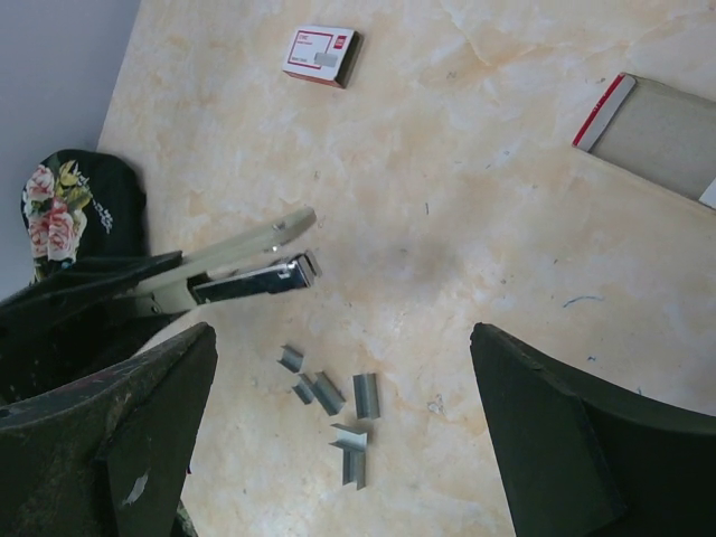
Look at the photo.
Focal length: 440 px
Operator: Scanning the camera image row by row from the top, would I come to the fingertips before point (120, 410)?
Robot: Yes
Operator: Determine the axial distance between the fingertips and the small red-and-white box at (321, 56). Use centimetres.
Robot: About 25.4 centimetres
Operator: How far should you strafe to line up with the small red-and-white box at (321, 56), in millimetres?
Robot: 23 millimetres to the left
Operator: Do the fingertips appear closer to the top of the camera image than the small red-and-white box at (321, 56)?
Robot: No
